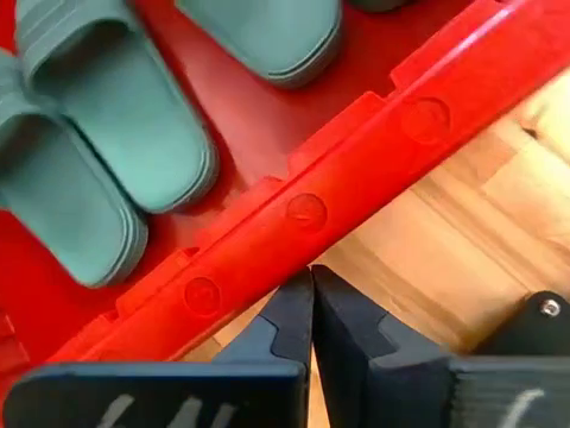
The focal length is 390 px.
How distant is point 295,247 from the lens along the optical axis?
0.299 ft

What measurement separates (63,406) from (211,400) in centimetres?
1.4

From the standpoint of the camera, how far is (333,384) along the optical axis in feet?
0.26

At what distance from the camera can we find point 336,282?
0.09 metres

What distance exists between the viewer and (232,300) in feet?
0.31

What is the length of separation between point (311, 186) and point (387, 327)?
35 mm

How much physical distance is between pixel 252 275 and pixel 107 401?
5.9 cm

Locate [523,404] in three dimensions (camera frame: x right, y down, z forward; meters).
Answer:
(0.022, 0.018, 0.036)

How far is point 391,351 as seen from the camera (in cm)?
6.1

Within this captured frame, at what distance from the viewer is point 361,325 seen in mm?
70

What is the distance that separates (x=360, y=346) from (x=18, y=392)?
4.7 cm

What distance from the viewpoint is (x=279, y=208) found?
0.09m

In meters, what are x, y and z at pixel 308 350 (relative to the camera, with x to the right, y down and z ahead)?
(0.004, 0.022, 0.063)

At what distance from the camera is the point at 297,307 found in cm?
7.7

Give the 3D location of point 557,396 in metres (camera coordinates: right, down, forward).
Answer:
(0.025, 0.017, 0.036)

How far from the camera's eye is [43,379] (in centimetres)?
3.4
